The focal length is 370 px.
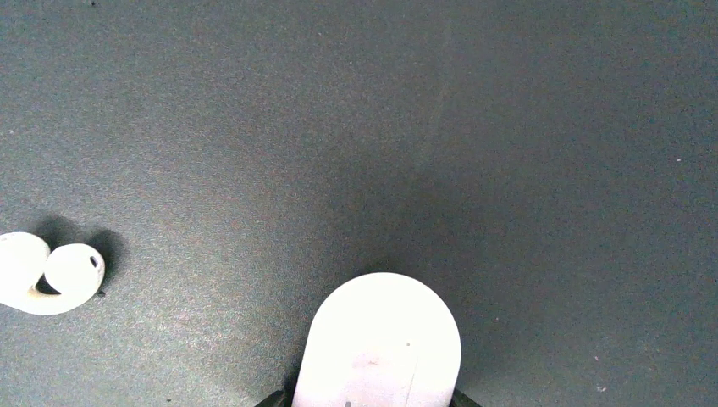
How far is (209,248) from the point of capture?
0.105 metres

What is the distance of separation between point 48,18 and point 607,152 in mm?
162

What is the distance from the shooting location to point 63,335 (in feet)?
0.345

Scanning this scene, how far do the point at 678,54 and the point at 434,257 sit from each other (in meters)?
0.092

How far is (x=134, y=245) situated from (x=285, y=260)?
0.143ft

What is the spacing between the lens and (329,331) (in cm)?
9.2

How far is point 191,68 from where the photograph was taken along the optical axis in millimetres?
102

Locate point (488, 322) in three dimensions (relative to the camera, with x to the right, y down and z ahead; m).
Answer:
(0.040, 0.035, 0.109)

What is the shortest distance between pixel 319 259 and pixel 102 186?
0.065 metres

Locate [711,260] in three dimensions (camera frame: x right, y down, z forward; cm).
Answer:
(10.9, 1.7, 11.1)

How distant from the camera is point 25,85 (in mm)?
100

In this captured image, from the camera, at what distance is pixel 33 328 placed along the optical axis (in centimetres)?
10.5

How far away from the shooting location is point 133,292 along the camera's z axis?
105mm

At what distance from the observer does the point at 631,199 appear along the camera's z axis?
0.108m

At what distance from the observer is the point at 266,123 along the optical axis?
103 millimetres

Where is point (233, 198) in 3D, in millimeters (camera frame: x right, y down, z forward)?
(-35, -2, 104)

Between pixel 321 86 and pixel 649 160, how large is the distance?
0.326 ft

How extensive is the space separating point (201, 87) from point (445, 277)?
0.290ft
